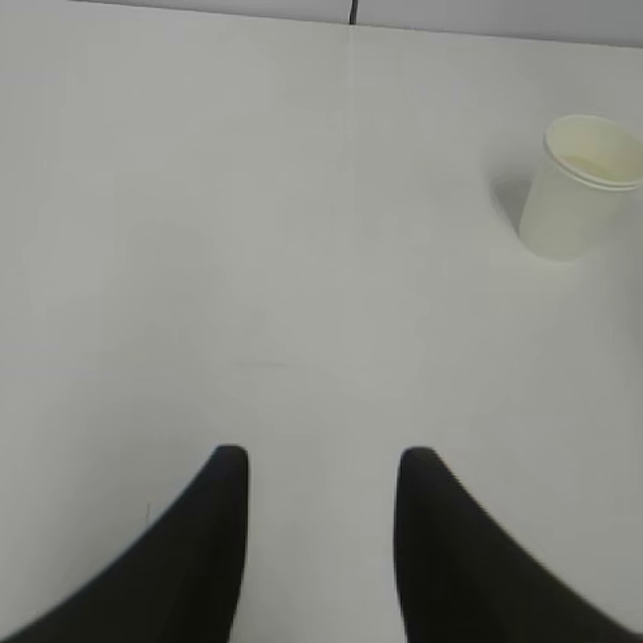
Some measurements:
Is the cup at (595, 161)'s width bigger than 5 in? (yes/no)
No.
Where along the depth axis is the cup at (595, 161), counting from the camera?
0.48 m.
